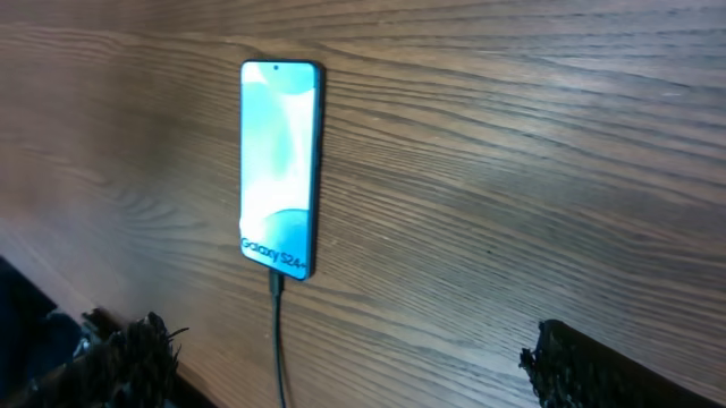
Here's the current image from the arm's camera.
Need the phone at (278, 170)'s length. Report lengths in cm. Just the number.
15.4
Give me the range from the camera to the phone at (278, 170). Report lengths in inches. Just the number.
10.6
